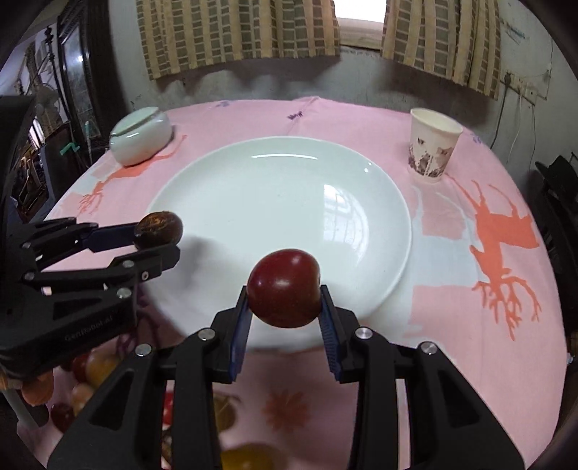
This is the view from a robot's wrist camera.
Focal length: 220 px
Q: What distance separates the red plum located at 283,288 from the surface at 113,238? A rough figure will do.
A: ~14 cm
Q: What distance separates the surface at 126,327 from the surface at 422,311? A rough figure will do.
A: ~20 cm
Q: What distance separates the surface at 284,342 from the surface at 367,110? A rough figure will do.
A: ~45 cm
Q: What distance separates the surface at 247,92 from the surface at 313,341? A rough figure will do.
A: ~104 cm
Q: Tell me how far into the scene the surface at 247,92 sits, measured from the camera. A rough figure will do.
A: ~85 cm
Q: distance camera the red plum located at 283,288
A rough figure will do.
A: ~9 cm
